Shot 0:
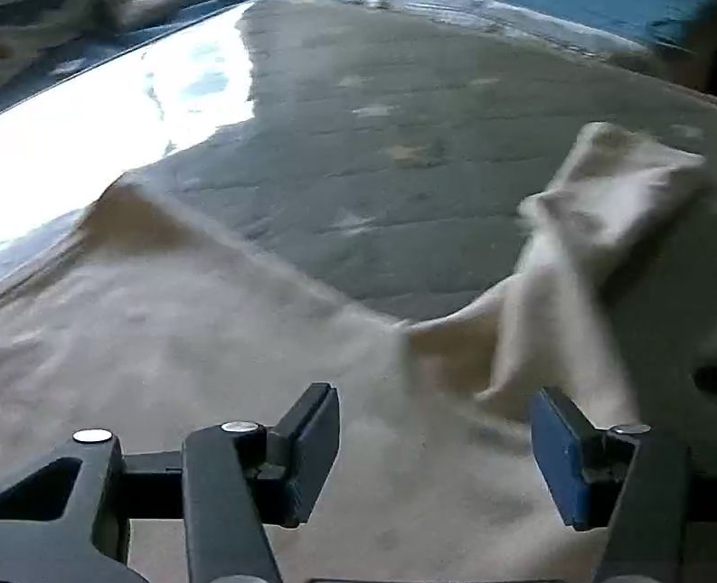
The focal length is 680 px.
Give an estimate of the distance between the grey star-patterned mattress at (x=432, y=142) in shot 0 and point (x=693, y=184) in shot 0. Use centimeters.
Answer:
15.6 cm
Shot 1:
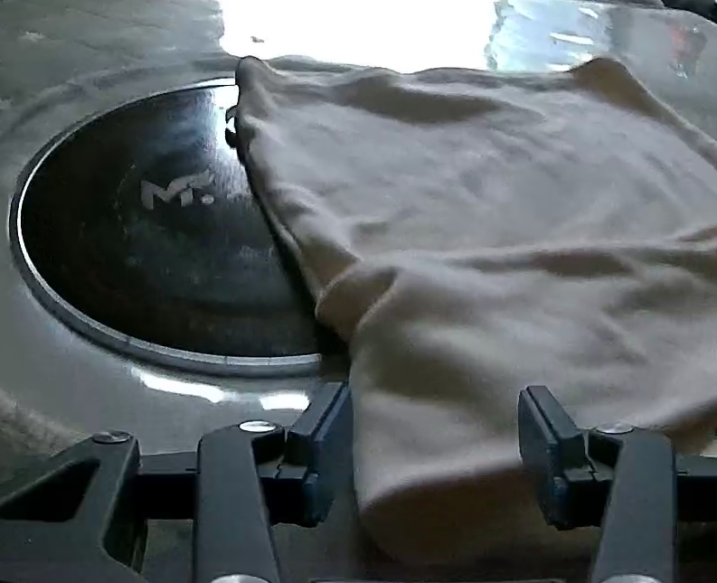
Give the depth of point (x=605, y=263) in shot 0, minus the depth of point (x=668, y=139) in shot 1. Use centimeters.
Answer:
-10.8 cm
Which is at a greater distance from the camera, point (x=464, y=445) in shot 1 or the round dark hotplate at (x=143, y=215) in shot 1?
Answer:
the round dark hotplate at (x=143, y=215) in shot 1
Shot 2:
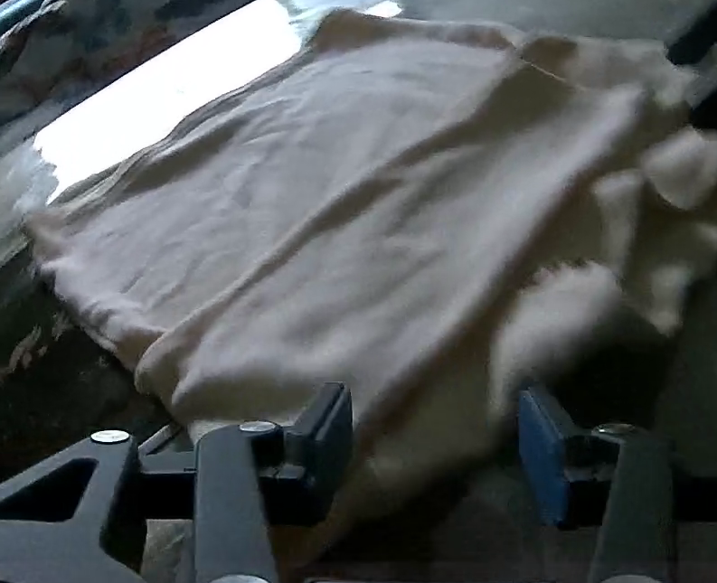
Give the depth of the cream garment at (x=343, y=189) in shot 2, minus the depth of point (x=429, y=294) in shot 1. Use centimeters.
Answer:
5.6 cm
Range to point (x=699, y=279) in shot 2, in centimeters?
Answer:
19.8 cm
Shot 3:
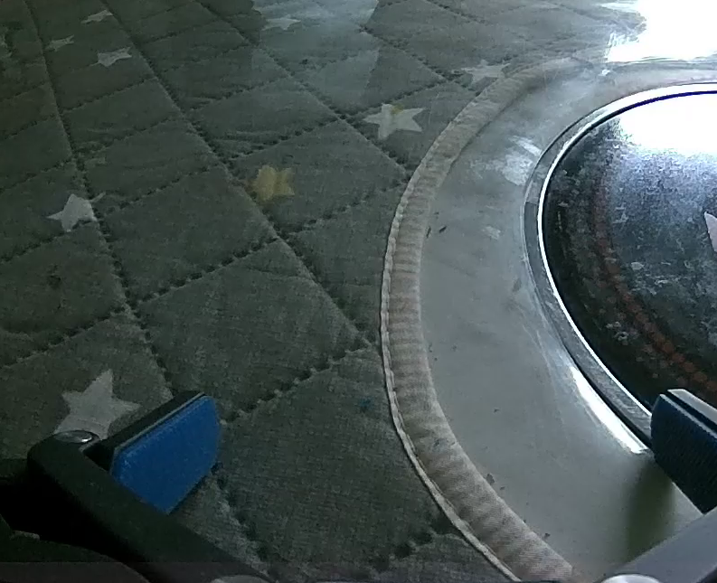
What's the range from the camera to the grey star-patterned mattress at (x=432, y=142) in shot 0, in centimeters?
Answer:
39.6 cm
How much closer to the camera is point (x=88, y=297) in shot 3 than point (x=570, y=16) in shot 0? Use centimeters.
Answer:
118.0 cm
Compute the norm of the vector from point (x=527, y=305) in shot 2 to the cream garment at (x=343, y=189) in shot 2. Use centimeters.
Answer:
10.3 cm
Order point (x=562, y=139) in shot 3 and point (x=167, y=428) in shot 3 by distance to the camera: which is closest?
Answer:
point (x=167, y=428) in shot 3
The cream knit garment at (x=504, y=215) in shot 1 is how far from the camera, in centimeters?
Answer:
30.7 cm
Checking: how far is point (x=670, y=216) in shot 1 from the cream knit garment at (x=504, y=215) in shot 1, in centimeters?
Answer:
9.1 cm
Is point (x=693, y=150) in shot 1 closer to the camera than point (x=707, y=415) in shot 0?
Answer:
no
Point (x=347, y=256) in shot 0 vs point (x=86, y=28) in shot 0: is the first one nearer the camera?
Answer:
yes
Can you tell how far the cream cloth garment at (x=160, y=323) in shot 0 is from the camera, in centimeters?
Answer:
28.6 cm
